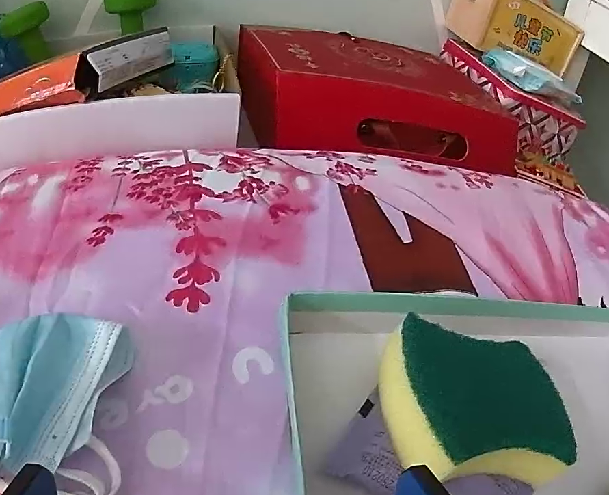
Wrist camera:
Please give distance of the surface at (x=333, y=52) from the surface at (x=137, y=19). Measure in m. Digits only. 0.269
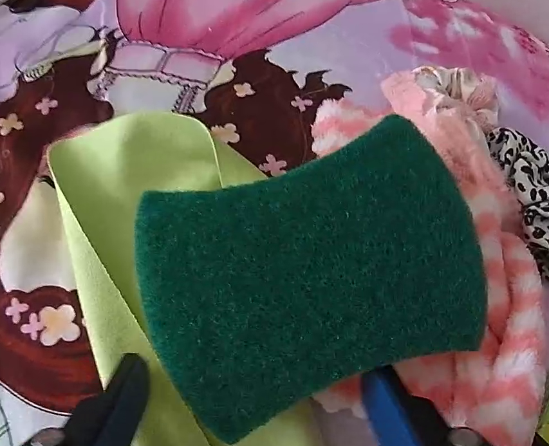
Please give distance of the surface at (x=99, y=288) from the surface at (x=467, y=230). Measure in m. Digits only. 0.120
